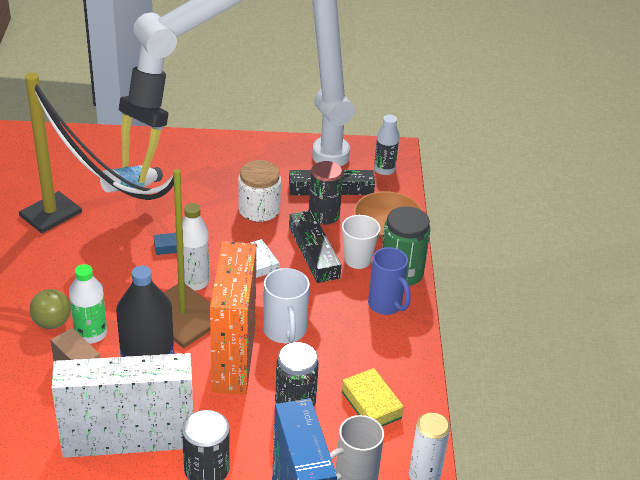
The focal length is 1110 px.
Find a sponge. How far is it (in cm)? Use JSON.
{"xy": [372, 397], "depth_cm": 192.2}
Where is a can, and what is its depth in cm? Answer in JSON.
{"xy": [206, 446], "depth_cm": 173.2}
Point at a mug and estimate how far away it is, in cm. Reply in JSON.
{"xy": [285, 312], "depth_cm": 200.2}
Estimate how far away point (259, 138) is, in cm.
253.5
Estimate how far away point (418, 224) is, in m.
2.113
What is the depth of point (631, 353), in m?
2.982
